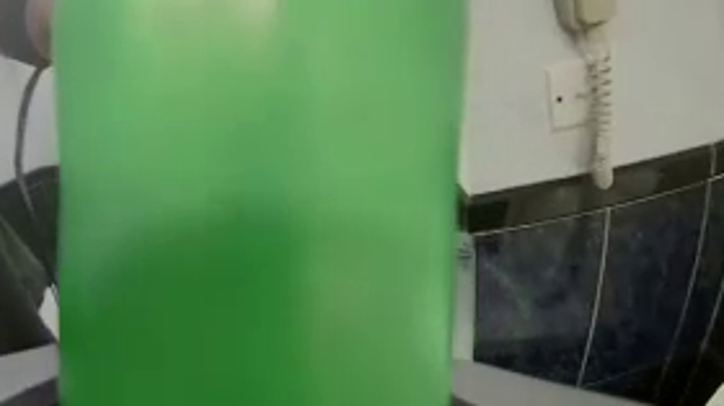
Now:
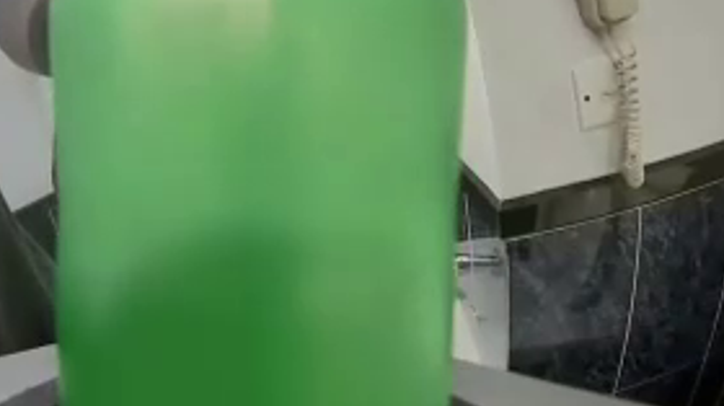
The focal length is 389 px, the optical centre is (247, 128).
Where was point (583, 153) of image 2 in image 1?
[553, 153]
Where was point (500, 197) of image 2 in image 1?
[469, 192]
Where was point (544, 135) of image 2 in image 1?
[515, 134]
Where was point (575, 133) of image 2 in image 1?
[546, 132]
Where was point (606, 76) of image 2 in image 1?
[579, 78]
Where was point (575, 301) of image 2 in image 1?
[541, 297]
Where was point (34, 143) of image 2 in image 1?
[7, 124]
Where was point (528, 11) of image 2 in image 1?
[506, 11]
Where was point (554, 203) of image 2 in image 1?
[524, 200]
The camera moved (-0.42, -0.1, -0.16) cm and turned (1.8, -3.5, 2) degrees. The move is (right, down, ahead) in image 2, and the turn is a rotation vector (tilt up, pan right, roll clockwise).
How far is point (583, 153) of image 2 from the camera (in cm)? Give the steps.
Same point in image 1: (553, 153)
Lens distortion: too large to triangulate
Depth by eye: about 45.5 cm
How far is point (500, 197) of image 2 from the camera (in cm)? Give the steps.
Same point in image 1: (469, 192)
Lens distortion: too large to triangulate
Depth by eye: about 50.4 cm
